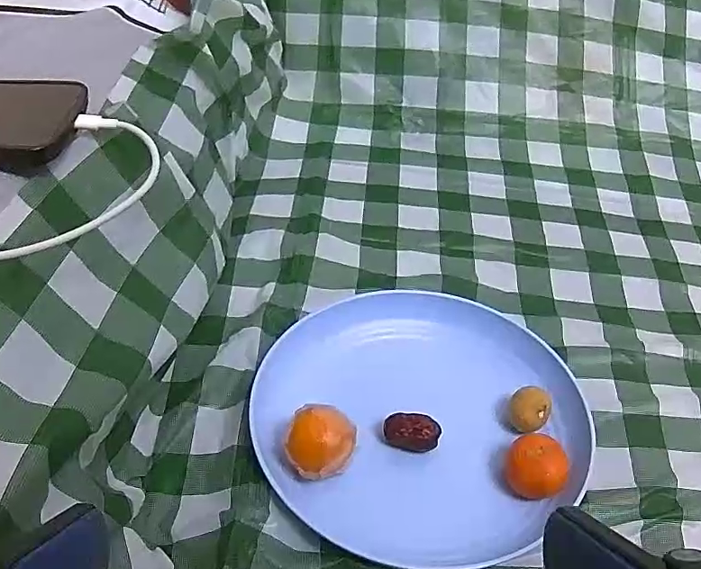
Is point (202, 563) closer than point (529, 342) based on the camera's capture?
Yes

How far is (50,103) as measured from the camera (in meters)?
0.33

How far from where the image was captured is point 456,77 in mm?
639

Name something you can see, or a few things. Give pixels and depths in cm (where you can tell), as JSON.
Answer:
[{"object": "small yellow-brown fruit", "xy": [529, 408], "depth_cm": 38.2}, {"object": "light blue plate", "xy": [405, 343], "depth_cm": 43.1}, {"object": "dark red date", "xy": [412, 430], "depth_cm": 36.7}, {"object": "white charging cable", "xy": [81, 230]}]

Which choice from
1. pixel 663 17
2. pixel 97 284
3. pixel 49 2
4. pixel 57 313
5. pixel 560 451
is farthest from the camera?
pixel 663 17

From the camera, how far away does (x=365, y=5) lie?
2.046 ft

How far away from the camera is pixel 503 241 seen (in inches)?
21.03

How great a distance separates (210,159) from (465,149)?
271mm

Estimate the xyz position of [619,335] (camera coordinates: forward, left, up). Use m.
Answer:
(0.463, -0.197, -0.034)

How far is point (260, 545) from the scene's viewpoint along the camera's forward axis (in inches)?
12.04

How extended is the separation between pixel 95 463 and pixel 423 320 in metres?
0.23

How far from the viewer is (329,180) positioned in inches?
22.92

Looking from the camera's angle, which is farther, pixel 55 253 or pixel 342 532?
pixel 342 532

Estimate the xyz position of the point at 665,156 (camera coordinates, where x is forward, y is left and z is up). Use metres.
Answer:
(0.626, -0.322, 0.137)

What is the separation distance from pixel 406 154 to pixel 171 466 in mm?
375

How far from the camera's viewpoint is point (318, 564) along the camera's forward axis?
310mm

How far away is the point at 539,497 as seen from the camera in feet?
1.14

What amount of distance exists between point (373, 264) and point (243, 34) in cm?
22.5
